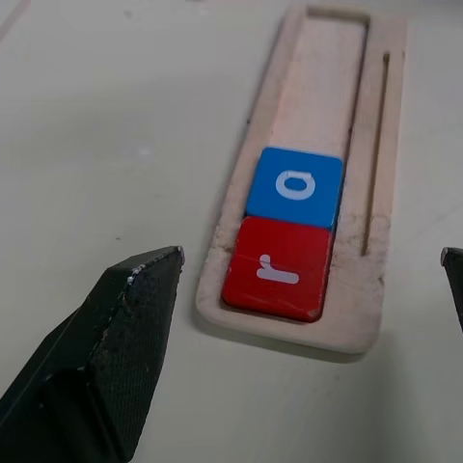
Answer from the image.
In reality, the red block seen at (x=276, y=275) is 3.3 cm wide.
